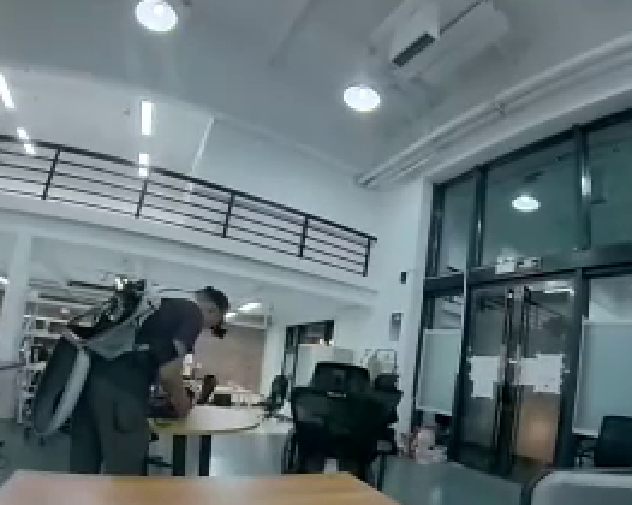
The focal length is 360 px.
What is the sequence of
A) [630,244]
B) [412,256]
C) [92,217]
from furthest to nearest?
[412,256] > [92,217] > [630,244]

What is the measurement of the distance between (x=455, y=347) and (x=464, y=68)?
4.034 meters

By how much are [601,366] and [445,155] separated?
3911 millimetres

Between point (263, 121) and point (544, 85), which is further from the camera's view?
point (263, 121)

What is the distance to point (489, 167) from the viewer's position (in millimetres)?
5310

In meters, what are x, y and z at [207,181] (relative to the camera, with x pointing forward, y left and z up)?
(5.890, 1.666, 1.122)

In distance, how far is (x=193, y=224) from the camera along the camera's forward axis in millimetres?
5747

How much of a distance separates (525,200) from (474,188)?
964mm

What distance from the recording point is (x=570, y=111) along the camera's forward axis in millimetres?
3777

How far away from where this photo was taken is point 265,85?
625.9 centimetres

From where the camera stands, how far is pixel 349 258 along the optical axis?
660.6cm

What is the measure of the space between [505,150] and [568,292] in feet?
7.623

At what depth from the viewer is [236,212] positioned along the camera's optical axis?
6002 millimetres

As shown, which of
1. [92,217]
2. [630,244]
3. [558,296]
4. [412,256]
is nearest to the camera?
[630,244]

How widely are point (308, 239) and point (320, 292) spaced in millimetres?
911

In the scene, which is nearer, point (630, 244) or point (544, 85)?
point (630, 244)

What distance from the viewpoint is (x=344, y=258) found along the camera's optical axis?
6.550 metres

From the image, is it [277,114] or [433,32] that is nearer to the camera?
[433,32]

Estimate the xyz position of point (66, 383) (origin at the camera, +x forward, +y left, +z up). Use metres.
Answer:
(1.431, 1.123, -0.494)

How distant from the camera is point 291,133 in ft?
20.962

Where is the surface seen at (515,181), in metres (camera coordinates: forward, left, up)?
(4.820, -2.746, 1.142)

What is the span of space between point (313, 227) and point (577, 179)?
4.100 metres

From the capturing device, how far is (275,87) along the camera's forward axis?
6318 millimetres
